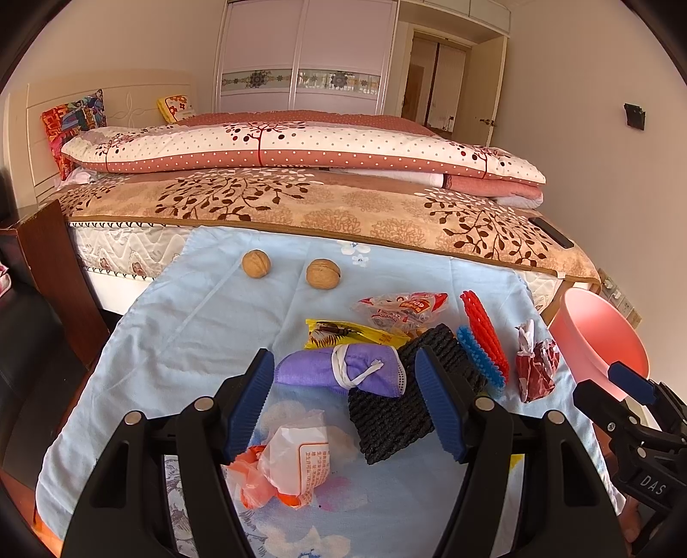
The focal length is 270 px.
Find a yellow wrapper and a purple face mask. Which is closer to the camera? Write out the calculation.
Yellow wrapper: pixel (323, 334), depth ≈ 22.3 cm
Purple face mask: pixel (368, 367), depth ≈ 17.9 cm
Comparison: 17.9 < 22.3
Closer to the camera: purple face mask
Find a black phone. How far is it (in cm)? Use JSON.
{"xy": [537, 221], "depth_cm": 60.3}
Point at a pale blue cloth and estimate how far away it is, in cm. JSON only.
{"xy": [199, 324], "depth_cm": 23.7}
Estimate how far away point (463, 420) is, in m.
0.067
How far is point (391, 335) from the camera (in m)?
0.217
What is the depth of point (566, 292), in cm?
31.2
